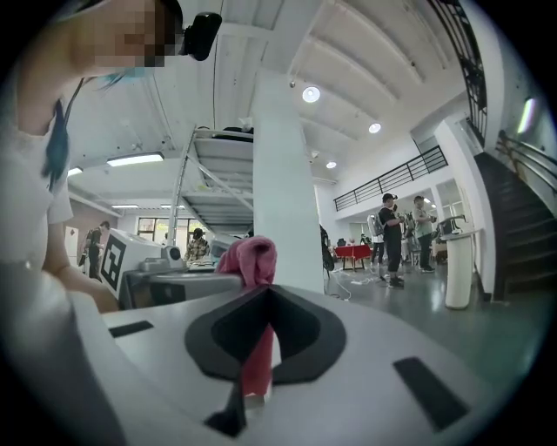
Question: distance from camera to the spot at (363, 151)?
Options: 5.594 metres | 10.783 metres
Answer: 5.594 metres

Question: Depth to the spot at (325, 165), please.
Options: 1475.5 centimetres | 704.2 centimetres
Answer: 704.2 centimetres

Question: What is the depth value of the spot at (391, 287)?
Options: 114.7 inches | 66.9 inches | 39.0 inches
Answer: 66.9 inches

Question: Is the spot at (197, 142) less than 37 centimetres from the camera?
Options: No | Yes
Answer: No

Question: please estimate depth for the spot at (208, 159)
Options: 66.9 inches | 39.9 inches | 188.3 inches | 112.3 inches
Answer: 39.9 inches

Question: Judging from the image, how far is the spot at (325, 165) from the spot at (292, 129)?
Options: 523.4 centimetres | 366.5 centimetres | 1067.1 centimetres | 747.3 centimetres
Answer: 747.3 centimetres

